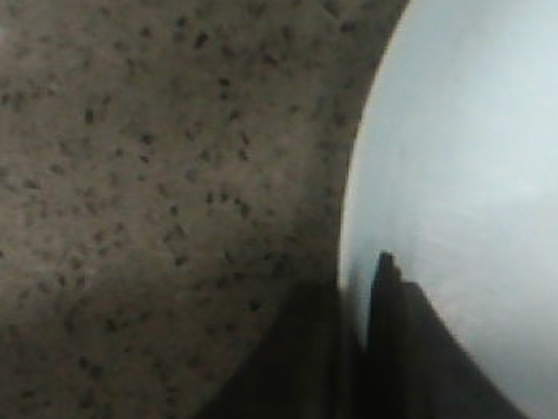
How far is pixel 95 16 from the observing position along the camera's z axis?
13.6 centimetres

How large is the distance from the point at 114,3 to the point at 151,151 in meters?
0.026

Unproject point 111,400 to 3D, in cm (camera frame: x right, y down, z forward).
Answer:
(-2.7, 3.1, 13.4)

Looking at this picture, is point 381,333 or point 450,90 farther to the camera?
point 450,90

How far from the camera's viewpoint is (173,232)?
13.5cm

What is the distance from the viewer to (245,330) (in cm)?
13.4

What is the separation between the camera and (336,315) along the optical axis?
111 millimetres

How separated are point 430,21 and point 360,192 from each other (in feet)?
0.108

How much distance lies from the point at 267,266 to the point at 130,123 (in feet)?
0.110

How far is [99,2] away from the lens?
136 millimetres

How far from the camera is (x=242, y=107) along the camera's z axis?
5.30 inches

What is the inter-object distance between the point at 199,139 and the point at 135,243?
0.020 m

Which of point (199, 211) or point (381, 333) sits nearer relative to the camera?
point (381, 333)

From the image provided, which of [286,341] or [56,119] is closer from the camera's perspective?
[286,341]

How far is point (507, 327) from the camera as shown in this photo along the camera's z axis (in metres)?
0.135

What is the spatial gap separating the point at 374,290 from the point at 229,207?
0.095ft

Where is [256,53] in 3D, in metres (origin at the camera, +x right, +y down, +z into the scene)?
(-0.004, -0.027, 0.135)

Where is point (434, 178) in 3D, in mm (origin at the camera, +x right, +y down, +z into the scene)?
(27, -5, 135)

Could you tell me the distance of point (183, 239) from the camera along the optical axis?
0.134m

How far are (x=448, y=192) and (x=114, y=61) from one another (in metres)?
0.061

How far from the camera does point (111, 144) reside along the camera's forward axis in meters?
0.135
